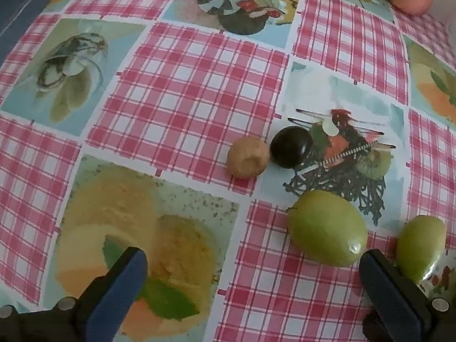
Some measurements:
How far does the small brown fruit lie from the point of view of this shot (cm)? It's roughly 14.9 centimeters from the lens.
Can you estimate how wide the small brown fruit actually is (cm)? roughly 2.5 centimeters
